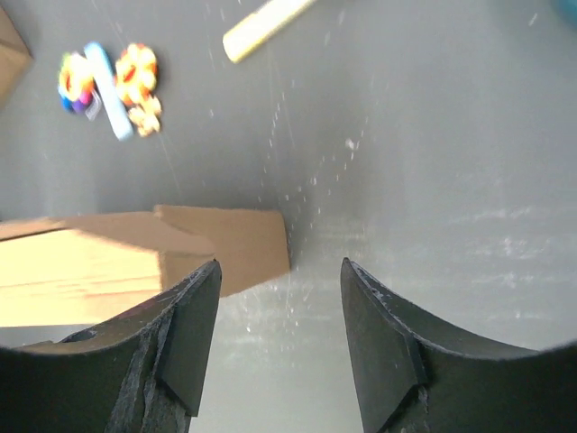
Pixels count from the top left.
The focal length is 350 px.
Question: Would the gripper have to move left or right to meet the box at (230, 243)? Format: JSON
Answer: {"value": "left"}

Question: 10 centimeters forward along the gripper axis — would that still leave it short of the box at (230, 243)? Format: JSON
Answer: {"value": false}

